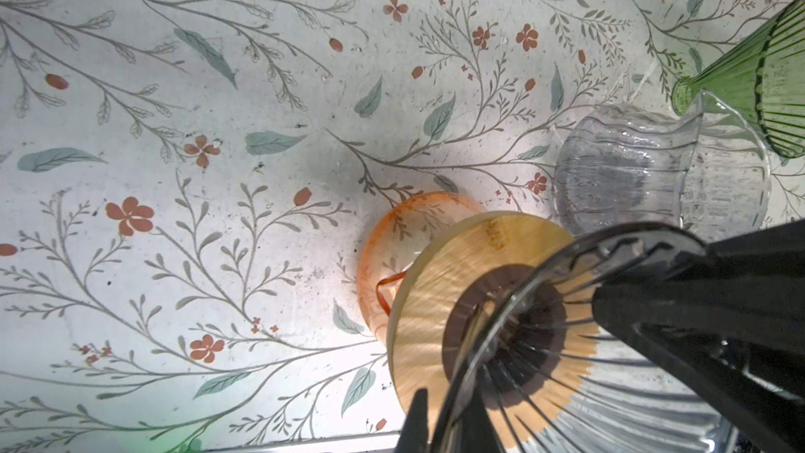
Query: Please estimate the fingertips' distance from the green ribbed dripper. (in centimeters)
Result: 33.6 centimetres
